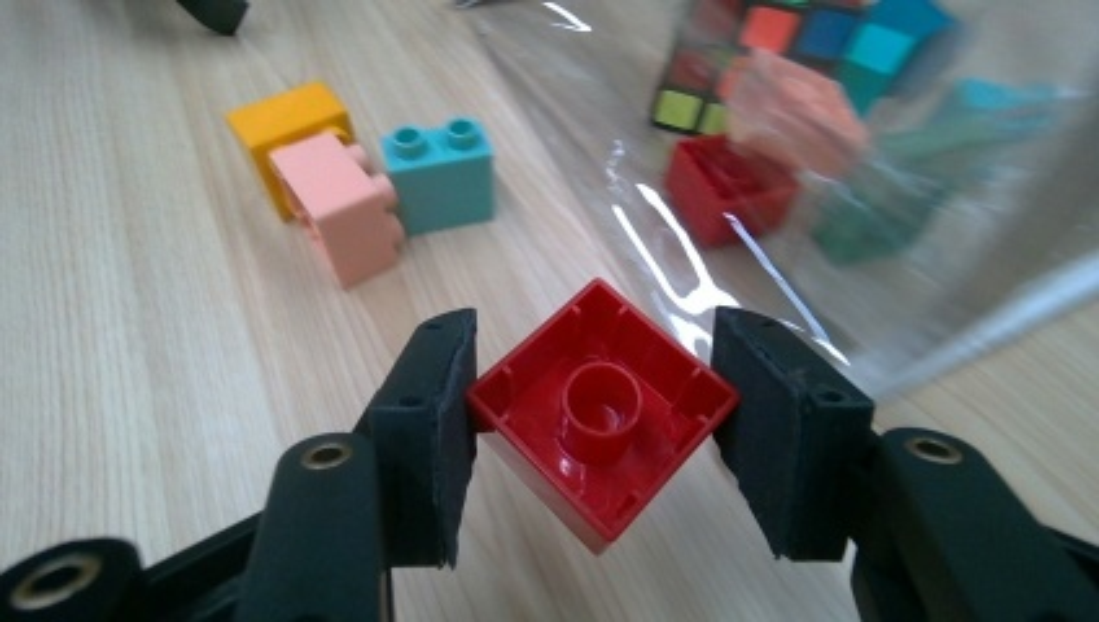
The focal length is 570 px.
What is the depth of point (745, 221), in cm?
18.1
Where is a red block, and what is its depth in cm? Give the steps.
Pixel: (721, 182)
Opposite edges: (668, 168), (779, 224)
Size in the image = sqrt((779 - 668)**2 + (224 - 168)**2) = 124 px
True size ~ 4.1 cm
Depth = focal length * true size / size in the image = 570 * 4.1 / 124 = 18.8 cm
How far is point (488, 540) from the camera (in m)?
0.134
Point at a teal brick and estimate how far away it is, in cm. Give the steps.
Pixel: (441, 156)
Opposite edges: (433, 130), (451, 226)
Size in the image = sqrt((451 - 433)**2 + (226 - 130)**2) = 98 px
True size ~ 3.1 cm
Depth = focal length * true size / size in the image = 570 * 3.1 / 98 = 18.0 cm
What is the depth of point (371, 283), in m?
0.174
